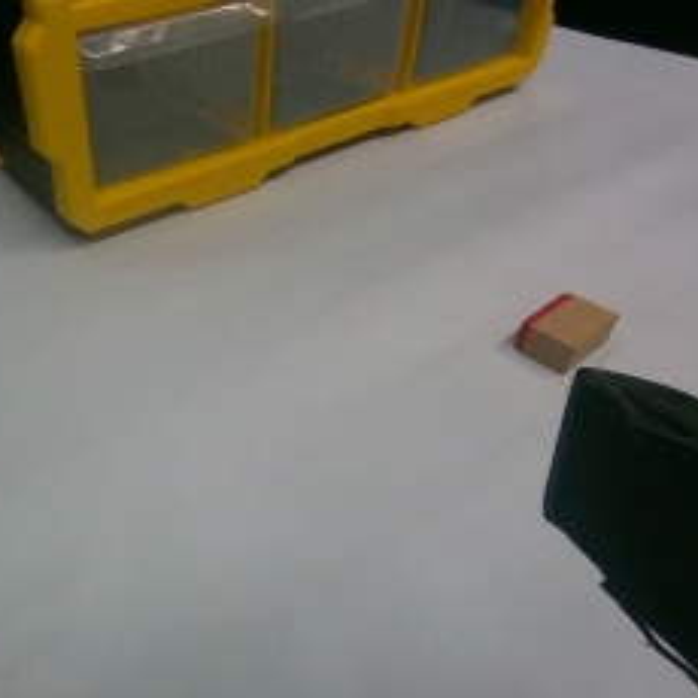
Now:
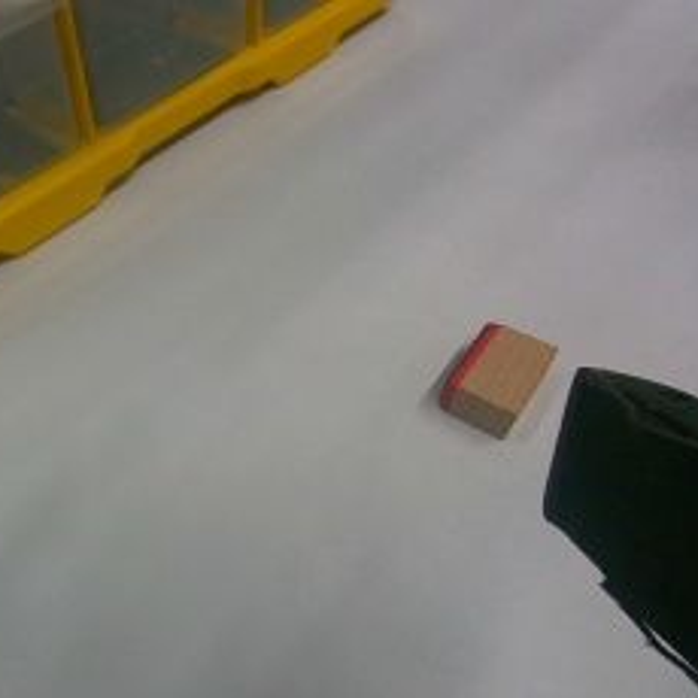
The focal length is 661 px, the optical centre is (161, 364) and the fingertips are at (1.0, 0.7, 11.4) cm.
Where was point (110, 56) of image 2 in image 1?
[291, 76]
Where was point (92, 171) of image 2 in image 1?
[261, 156]
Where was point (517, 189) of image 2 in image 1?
[607, 220]
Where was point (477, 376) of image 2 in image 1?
[550, 321]
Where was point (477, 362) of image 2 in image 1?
[551, 314]
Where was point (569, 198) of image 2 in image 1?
[651, 231]
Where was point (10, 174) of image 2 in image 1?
[196, 149]
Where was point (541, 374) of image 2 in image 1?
[603, 329]
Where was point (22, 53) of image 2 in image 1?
[222, 70]
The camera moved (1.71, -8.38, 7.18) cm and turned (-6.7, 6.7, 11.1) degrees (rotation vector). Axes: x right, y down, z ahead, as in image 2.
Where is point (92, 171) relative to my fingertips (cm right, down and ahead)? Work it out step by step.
Match in image 1: (261, 156)
Lens distortion: small
Corrected for the turn = (261, 156) rotated by (6.7, -6.7, -11.1) degrees = (135, 61)
Disparity in y = 61 - 171 = -110 px
Pixels from centre = 61 - 364 = -303 px
Depth = (focal length × move down - pixels from centre × move ahead) / disparity = (661 × (-8.38) - (-303) × 7.18) / (-110) = (-5539.18 - (-2175.54)) / (-110) = -3363.64 / (-110) = 30.6 cm
Right of the camera = (x - centre x) × depth / focal length = (92 - 161) × 30.6 / 661 = -3.2 cm
Down from the camera = (y - centre y) × depth / focal length = (171 - 364) × 30.6 / 661 = -8.9 cm
Offset = (right, down, depth) - fingertips = (-3.2, -8.9, 30.6) - (1.0, 0.7, 11.4) = (-4.2, -9.6, 19.2) cm
Between the fingers? no
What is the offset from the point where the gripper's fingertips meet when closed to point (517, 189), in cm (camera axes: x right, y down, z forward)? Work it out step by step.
Match in image 1: (607, 220)
Lens distortion: small
Corrected for the turn = (607, 220) rotated by (6.7, -6.7, -11.1) degrees = (476, 75)
Disparity in y = 75 - 189 = -114 px
Pixels from centre = 75 - 364 = -289 px
Depth = (focal length × move down - pixels from centre × move ahead) / disparity = (661 × (-8.38) - (-289) × 7.18) / (-114) = (-5539.18 - (-2075.02)) / (-114) = -3464.16 / (-114) = 30.4 cm
Right of the camera = (x - centre x) × depth / focal length = (517 - 161) × 30.4 / 661 = 16.4 cm
Down from the camera = (y - centre y) × depth / focal length = (189 - 364) × 30.4 / 661 = -8.0 cm
Offset = (right, down, depth) - fingertips = (16.4, -8.0, 30.4) - (1.0, 0.7, 11.4) = (15.4, -8.7, 19.0) cm
Between the fingers? no
